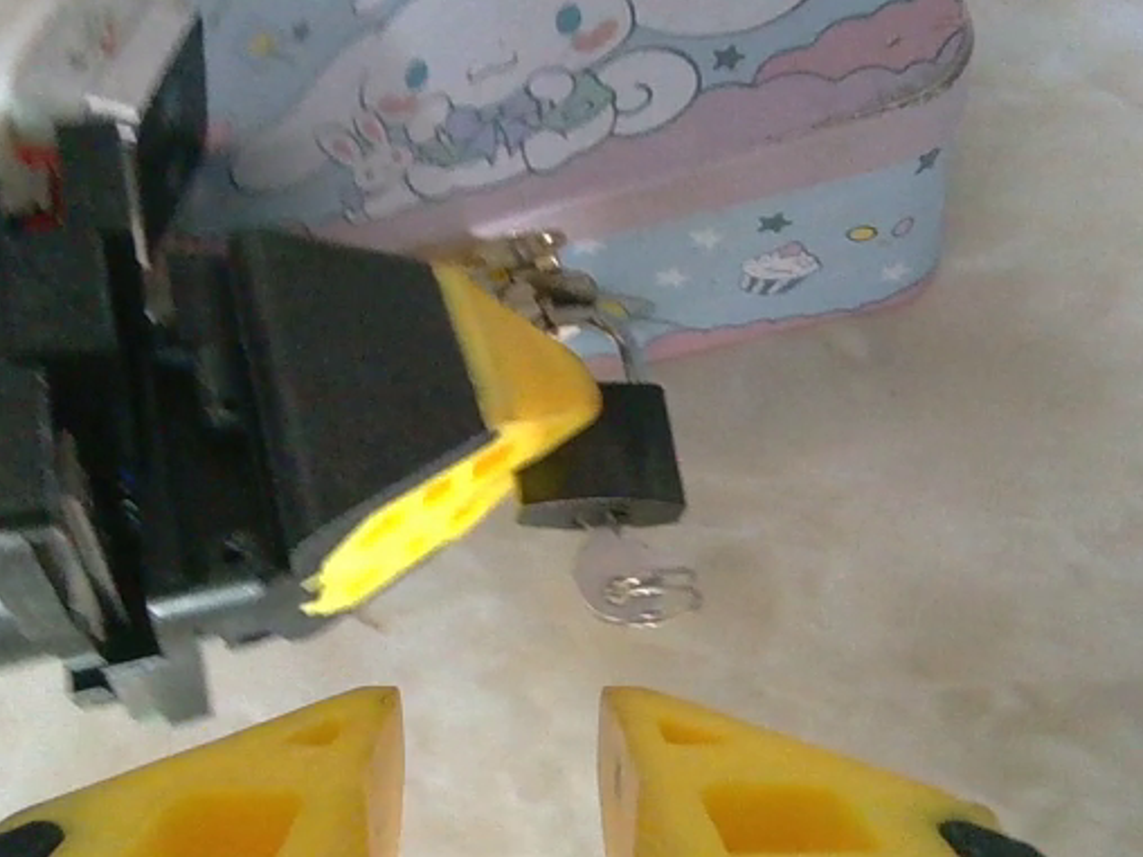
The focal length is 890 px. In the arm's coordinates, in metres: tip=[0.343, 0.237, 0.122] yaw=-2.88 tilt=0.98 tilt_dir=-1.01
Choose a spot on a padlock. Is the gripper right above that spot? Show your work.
Padlock: at (617, 473)
Where the gripper would land: (713, 784)
Gap right in the image ≈ -0.002 m
Gap up in the image ≈ 0.051 m
Image right, in the arm's axes = (cos(yaw), sin(yaw)) = (cos(-2.88), sin(-2.88)) = (-0.966, -0.259)
Image up, in the arm's axes = (-sin(yaw), cos(yaw)) = (0.259, -0.966)
Move = gap right × image right + gap up × image up = -0.002 × (-0.966, -0.259) + 0.051 × (0.259, -0.966) = (0.015, -0.049) m
Goal = tip + move = (0.343, 0.237) + (0.015, -0.049) = (0.358, 0.188) m
Distance to move = √(0.015² + (-0.049)²) = 0.051 m
Lined up (within 0.02 m)? 0.051 ≥ 0.02, so no
